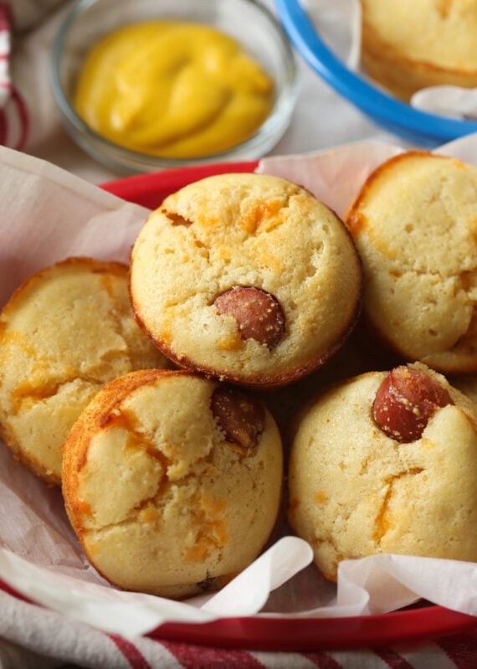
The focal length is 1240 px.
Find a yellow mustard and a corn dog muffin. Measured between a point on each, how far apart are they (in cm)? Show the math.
Yellow mustard: at (172, 90), depth: about 52.7 cm
Corn dog muffin: at (245, 280), depth: about 34.0 cm
Difference in the image plane: about 9.4 cm
Depth difference = 52.7 - 34.0 = 18.7 cm
Total distance = sqrt(difference in the image plane^2 + depth difference^2) = sqrt(9.4^2 + 18.7^2) = 20.9 cm
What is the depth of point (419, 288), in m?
0.359
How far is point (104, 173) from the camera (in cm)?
52.8
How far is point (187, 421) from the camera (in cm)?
33.3
